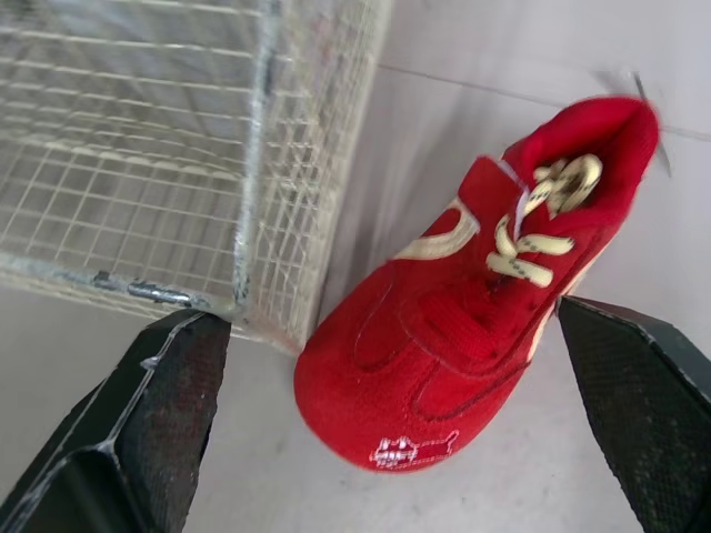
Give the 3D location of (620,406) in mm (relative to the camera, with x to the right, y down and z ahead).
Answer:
(47, 24, 76)

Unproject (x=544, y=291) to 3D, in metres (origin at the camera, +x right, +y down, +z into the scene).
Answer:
(0.062, 0.007, 0.140)

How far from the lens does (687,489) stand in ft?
0.202

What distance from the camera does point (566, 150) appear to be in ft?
0.528

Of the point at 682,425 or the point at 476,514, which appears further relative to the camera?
the point at 476,514

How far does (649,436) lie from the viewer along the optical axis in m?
0.069

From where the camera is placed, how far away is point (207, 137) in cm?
21.7

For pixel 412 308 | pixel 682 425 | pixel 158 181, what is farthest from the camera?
pixel 158 181

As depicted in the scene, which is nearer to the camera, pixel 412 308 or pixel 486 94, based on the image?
pixel 412 308

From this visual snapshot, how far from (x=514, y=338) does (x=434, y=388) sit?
0.031m

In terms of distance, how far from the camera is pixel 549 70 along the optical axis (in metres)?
0.213

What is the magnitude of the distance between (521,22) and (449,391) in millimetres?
195

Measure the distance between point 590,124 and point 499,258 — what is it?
0.065 m

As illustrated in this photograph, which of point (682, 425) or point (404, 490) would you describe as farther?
point (404, 490)

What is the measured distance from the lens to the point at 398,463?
0.149m

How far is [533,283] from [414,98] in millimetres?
121

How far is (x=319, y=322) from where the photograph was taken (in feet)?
0.591

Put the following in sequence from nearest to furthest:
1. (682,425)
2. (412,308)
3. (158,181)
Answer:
(682,425), (412,308), (158,181)

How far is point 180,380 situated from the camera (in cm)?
7.3

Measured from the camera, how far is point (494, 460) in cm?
16.3

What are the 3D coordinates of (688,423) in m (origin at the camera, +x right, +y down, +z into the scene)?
(0.048, 0.022, 0.061)

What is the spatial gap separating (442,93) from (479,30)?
0.045m

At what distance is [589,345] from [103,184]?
21.0cm
